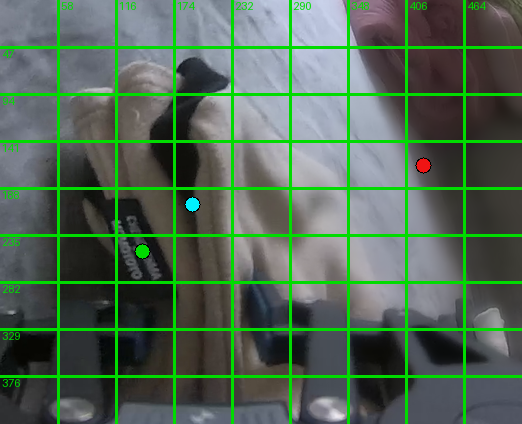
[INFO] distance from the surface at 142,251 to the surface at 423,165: 1025 mm
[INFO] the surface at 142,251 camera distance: 126 mm
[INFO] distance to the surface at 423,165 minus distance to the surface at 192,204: 909 mm
